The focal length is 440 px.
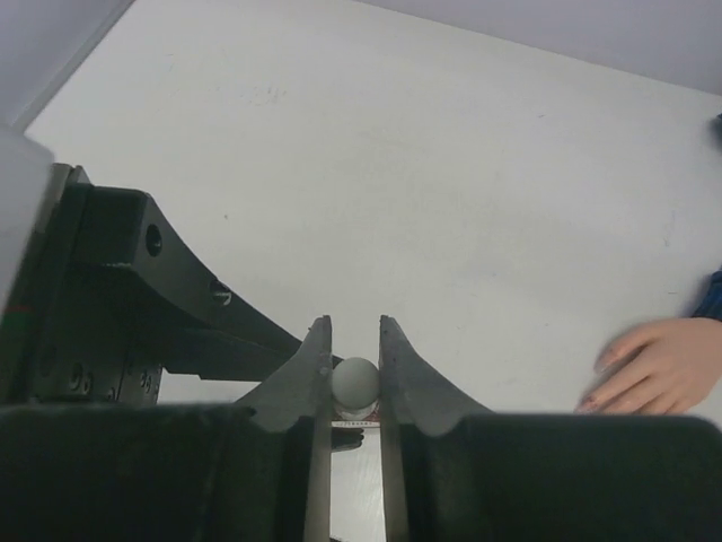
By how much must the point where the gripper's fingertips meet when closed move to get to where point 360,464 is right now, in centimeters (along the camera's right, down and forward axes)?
(0.0, 15.8, 26.2)

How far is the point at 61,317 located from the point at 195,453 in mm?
78

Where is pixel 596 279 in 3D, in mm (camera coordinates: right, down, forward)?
(270, 3, 504)

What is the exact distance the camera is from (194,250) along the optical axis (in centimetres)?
49.5

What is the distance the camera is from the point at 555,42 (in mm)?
648

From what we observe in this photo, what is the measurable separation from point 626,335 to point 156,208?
48.5 cm

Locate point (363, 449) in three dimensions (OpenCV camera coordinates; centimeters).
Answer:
(0.2, 16.4, 41.7)

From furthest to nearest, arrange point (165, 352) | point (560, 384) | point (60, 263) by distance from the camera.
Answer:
point (560, 384) > point (165, 352) > point (60, 263)

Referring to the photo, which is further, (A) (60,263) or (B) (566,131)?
(B) (566,131)

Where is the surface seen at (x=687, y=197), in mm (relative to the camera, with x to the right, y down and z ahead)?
(418, -102, 559)

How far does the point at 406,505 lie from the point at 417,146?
55.2 centimetres

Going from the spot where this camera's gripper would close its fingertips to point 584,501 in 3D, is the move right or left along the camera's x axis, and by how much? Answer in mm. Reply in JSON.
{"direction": "right", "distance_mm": 17}

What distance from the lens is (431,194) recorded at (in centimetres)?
54.0

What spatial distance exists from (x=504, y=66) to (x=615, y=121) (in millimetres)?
174

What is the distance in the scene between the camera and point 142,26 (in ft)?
2.110

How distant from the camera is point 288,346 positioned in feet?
0.512

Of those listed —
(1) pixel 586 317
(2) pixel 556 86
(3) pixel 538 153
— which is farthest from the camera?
(2) pixel 556 86

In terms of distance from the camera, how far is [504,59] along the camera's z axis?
2.121 ft

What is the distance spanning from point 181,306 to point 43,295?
0.106 feet

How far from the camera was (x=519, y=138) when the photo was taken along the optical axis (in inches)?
23.04

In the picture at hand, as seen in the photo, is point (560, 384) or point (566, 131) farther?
point (566, 131)

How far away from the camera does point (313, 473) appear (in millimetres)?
62

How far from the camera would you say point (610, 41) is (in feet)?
2.046

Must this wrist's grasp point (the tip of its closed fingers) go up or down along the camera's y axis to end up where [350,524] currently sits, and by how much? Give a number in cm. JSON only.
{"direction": "down", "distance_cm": 20.4}

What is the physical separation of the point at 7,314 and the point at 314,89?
581mm

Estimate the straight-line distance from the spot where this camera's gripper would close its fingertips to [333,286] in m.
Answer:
0.336
